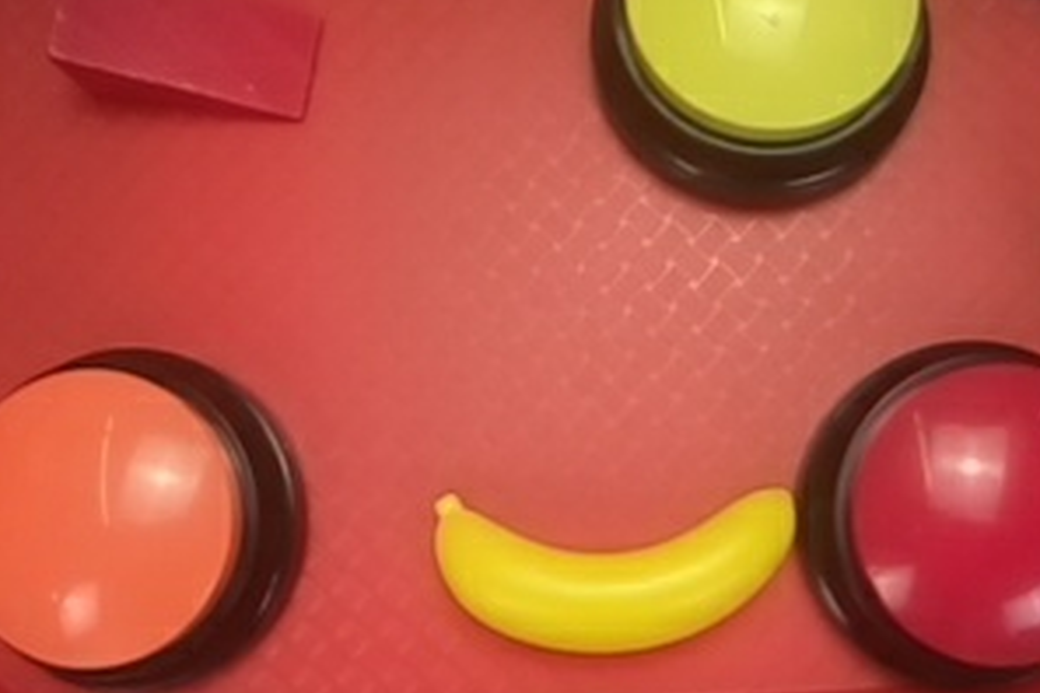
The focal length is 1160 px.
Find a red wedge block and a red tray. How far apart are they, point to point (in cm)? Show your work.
Red wedge block: pixel (190, 47), depth ≈ 29.2 cm
Red tray: pixel (488, 246), depth ≈ 29.9 cm
Gap in the image plane ≈ 9.2 cm
Depth gap = 29.9 − 29.2 = 0.7 cm
Straight-line distance = √(gap in the image plane² + depth gap²) = √(9.2² + 0.7²) = 9.2 cm
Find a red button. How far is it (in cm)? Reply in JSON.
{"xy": [992, 509], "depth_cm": 26.0}
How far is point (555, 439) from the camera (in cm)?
29.5
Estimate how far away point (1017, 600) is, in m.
0.26
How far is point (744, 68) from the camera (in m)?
0.27
